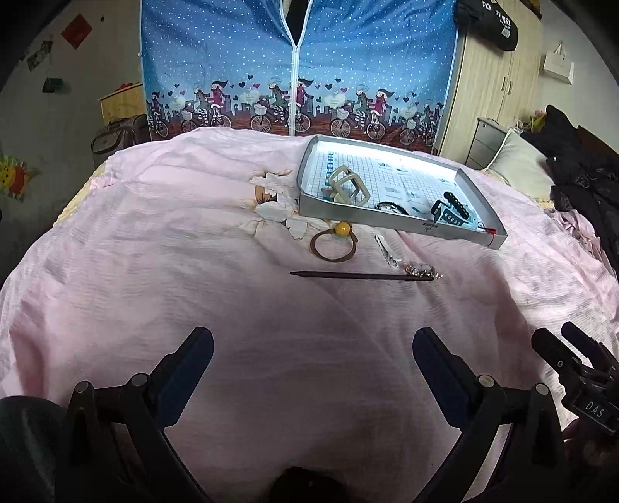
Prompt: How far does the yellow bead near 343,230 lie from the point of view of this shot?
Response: 28.3 centimeters

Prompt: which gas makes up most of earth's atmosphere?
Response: Nitrogen makes up most of Earth's atmosphere.

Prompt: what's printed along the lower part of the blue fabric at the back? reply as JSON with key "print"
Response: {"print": "people riding bicycles"}

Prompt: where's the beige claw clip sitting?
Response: The beige claw clip is in the grey tray.

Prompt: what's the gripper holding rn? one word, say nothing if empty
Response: Nothing

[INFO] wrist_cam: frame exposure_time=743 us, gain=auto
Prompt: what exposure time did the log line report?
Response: The logged exposure time is 743 us.

